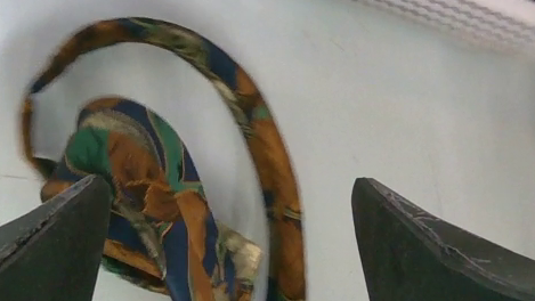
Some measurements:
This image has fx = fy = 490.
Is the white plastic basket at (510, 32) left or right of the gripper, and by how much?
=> right by 19 cm
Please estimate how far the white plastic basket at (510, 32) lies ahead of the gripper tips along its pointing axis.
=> 18 cm
